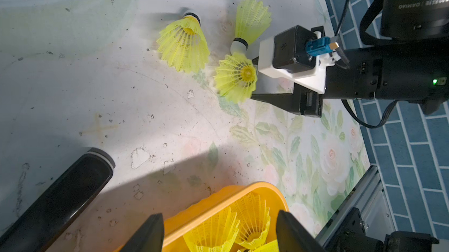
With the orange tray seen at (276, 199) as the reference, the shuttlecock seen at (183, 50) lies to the left in the picture.
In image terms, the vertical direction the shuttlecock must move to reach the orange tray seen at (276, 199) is down.
